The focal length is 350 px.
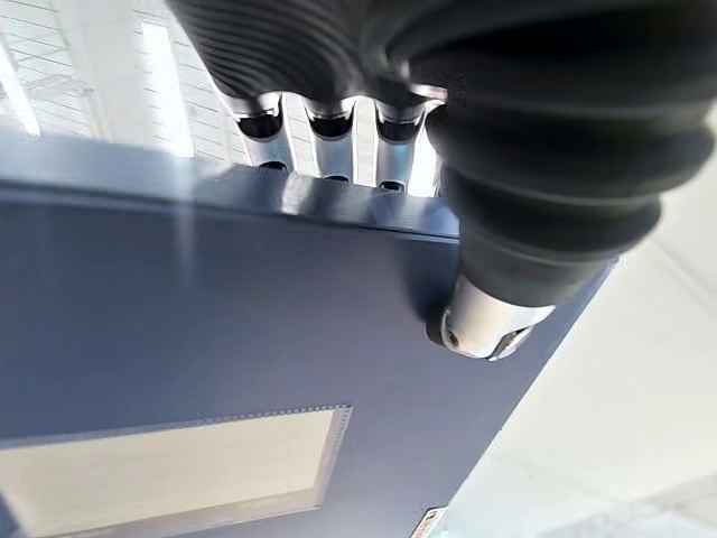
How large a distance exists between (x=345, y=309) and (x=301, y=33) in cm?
6.1

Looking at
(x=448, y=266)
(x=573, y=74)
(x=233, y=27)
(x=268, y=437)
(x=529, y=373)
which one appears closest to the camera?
(x=573, y=74)

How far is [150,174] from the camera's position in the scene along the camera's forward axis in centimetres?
7.8

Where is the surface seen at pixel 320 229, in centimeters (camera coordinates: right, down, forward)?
(-1.0, -1.3, 7.9)

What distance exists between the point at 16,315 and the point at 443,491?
0.194 metres

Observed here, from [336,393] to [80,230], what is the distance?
0.081m

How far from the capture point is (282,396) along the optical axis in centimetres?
10.9

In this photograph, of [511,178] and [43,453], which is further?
[43,453]

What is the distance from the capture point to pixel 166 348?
0.292ft

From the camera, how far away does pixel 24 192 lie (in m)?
0.060

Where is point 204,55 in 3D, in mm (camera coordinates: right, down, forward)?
(-37, -53, 81)

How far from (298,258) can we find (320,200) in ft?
0.052

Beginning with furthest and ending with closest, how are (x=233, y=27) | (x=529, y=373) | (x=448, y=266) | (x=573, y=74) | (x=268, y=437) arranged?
(x=529, y=373)
(x=268, y=437)
(x=448, y=266)
(x=233, y=27)
(x=573, y=74)

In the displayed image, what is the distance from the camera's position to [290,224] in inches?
3.06

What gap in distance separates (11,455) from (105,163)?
0.290 ft

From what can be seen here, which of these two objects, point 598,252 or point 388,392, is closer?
point 598,252

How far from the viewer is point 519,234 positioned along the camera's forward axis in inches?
2.58

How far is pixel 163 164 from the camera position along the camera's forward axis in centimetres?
8.4

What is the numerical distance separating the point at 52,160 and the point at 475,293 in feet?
0.314

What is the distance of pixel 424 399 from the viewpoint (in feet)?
0.437

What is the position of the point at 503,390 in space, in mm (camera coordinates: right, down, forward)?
(57, 42, 145)

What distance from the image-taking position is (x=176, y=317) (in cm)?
8.5

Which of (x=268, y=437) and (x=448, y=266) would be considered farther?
(x=268, y=437)
